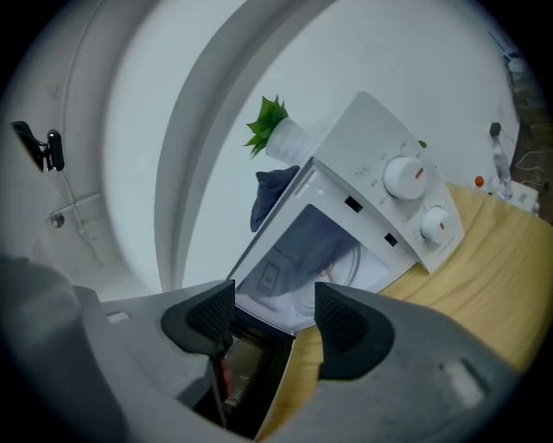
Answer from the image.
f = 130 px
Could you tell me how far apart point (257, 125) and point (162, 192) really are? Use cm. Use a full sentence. Point (257, 125) and point (162, 192) are 54.5 cm apart.
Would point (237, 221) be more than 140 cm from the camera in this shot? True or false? False
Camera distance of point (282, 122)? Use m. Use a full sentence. The camera is separated from point (282, 122) by 0.236 m.
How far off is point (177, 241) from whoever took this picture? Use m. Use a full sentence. In this image, the depth of point (177, 241) is roughly 0.754 m.
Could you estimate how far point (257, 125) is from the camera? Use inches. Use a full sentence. Seen from the camera, point (257, 125) lies at a depth of 9.0 in.
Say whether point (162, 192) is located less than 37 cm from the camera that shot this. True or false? False
